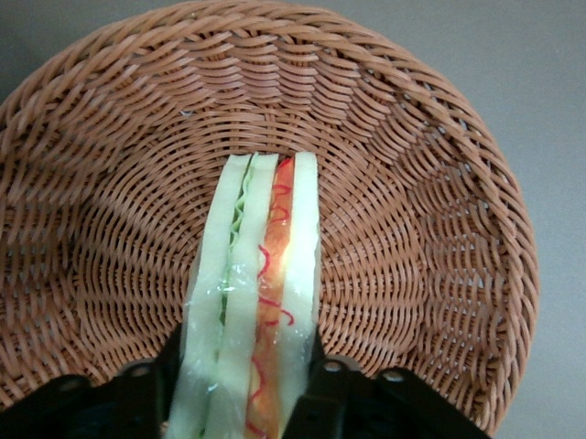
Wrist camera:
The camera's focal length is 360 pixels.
Depth of the basket weave @ (412, 183) from the viewer? Use inches. -> ~7.9 inches
How far is point (55, 241) from where the picture was taken? Use inches. -> ~7.9 inches
Camera-wise, point (448, 136) or the sandwich @ (261, 275), which is closer? -> the sandwich @ (261, 275)
Of the two, point (395, 155) and point (474, 122), which one is farther back? -> point (395, 155)
When you look at this photo, can you tell me which of the two, point (19, 347) or point (491, 186), is positioned farther away from the camera that took it? -> point (19, 347)
How far does the camera sit from point (315, 109)? Use inches. -> ~7.6 inches
